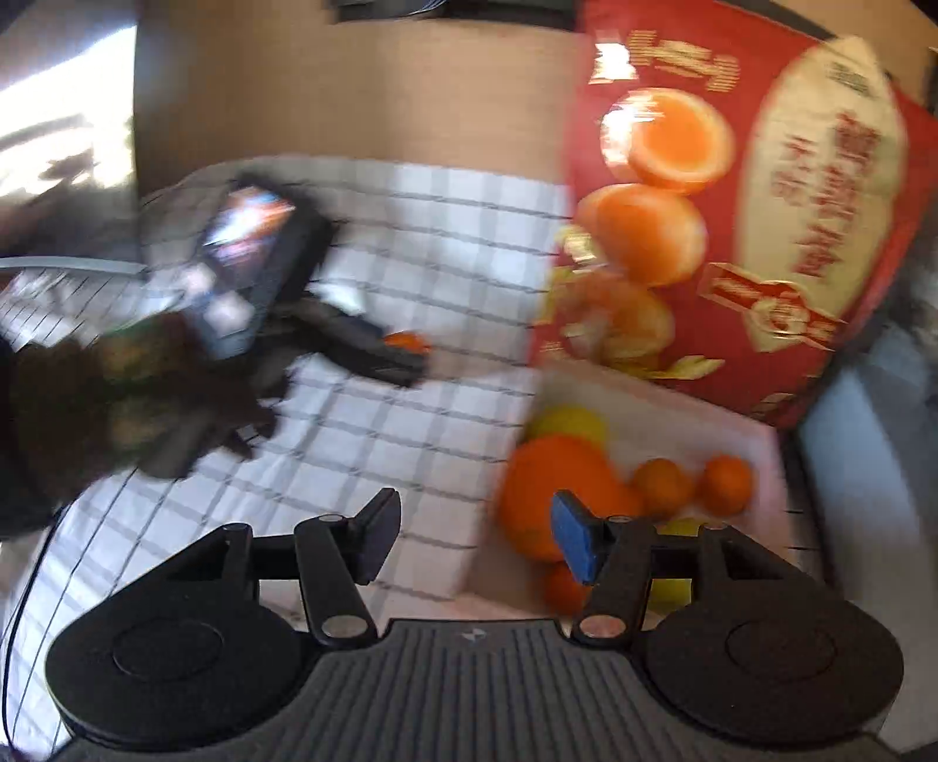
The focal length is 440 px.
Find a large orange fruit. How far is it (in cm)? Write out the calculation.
Location: (545, 466)
Edges: (501, 526), (609, 463)
Size in the image = sqrt((609 - 501)^2 + (526 - 463)^2) = 125 px
Physical size ≈ 6.7 cm
Depth = focal length * physical size / size in the image = 440 * 6.7 / 125 = 23.6 cm
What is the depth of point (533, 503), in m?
0.217
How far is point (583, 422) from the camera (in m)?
0.289
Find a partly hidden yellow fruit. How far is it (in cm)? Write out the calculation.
Location: (568, 419)
Edges: (533, 419), (608, 431)
Size in the image = sqrt((608 - 533)^2 + (431 - 419)^2) = 76 px
Physical size ≈ 5.3 cm
Depth = focal length * physical size / size in the image = 440 * 5.3 / 76 = 30.7 cm
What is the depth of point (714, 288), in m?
0.257
